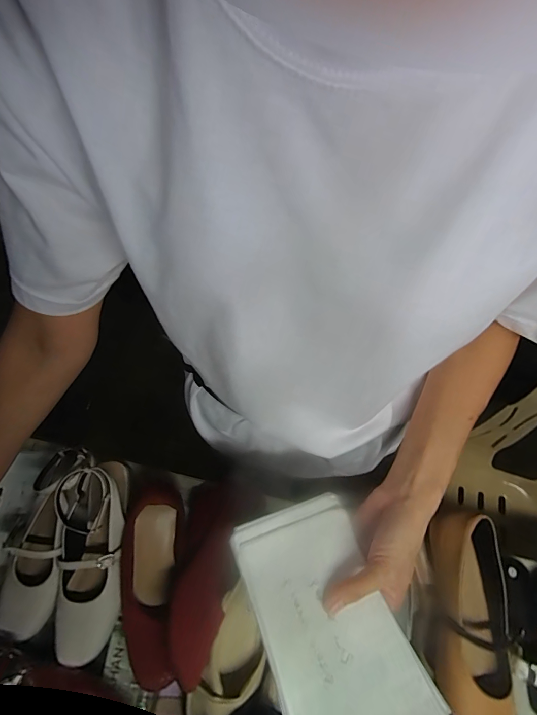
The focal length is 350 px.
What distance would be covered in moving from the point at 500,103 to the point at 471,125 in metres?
0.011

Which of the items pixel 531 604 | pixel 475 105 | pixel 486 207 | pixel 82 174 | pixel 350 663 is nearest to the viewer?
pixel 475 105

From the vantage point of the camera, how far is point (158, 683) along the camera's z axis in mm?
417

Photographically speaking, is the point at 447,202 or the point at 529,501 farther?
the point at 529,501

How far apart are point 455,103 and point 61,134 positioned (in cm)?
18.4

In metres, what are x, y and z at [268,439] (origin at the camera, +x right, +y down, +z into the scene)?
(0.000, 0.097, 0.418)

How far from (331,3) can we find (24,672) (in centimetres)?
62.5

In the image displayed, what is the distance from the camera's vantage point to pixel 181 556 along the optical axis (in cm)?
47.9

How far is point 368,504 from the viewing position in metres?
0.331

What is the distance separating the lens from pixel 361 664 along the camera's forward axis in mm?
268

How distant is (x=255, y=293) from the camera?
0.704 feet

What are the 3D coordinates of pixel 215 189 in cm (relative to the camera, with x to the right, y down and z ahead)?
(-2.6, -8.3, 17.5)

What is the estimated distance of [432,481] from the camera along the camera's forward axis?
0.309 metres

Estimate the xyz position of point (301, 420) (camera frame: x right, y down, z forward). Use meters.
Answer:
(0.032, 0.061, 0.342)

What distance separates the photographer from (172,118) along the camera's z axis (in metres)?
0.162

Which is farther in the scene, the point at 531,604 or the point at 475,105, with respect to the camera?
the point at 531,604

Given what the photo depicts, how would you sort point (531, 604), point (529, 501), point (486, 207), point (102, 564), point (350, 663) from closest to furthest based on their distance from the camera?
1. point (486, 207)
2. point (350, 663)
3. point (102, 564)
4. point (531, 604)
5. point (529, 501)

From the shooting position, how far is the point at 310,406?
0.326 metres

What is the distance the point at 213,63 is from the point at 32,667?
1.973ft

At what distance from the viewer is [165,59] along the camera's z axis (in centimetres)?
14.8

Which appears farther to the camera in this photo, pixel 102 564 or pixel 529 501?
pixel 529 501

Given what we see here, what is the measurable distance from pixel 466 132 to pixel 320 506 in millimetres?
296

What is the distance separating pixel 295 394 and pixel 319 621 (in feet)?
0.601
